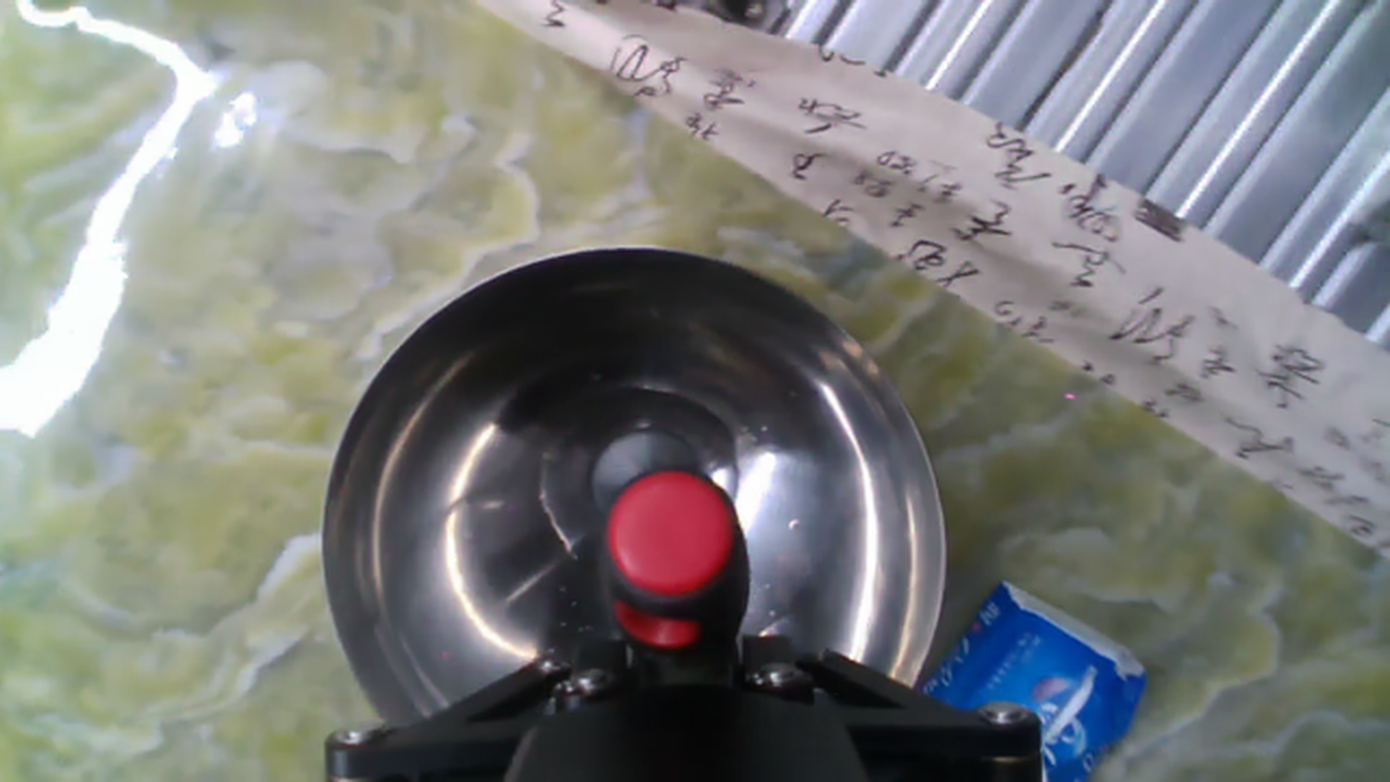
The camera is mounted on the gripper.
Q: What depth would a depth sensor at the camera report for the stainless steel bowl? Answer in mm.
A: 472mm
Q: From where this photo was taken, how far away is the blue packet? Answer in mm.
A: 545mm
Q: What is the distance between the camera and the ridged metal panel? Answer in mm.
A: 552mm
